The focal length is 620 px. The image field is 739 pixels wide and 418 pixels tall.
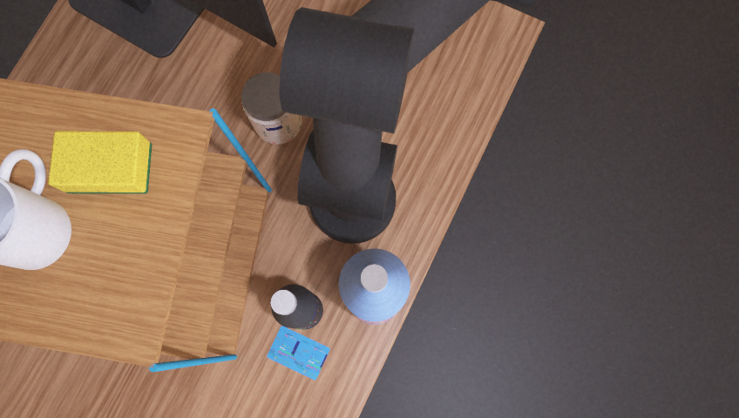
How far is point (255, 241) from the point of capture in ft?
3.264

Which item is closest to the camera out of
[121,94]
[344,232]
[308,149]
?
[308,149]

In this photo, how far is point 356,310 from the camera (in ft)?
2.435

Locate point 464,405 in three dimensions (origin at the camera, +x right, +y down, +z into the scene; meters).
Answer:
(0.272, 0.565, 1.775)

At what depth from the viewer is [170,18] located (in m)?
1.078

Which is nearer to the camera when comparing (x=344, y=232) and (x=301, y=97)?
(x=301, y=97)

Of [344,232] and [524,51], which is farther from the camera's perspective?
[524,51]

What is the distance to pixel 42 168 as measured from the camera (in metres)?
0.623

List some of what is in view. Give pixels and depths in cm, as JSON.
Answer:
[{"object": "mug", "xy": [32, 220], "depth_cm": 57.2}, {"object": "card", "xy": [298, 353], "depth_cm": 96.8}, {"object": "bottle", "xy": [374, 286], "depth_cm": 67.9}, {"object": "jar", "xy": [268, 110], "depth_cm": 92.2}]

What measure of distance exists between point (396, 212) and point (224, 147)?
309 mm

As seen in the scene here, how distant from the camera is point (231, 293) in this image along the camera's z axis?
97.8 centimetres

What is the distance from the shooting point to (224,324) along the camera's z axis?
0.969m

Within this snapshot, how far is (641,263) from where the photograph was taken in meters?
1.853

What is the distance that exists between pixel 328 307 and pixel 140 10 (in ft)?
1.990

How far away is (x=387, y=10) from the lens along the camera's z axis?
0.617 metres

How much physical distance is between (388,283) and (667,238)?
1.458m

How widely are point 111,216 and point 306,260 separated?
397 millimetres

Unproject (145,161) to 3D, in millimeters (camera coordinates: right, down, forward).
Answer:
(-234, -50, 645)
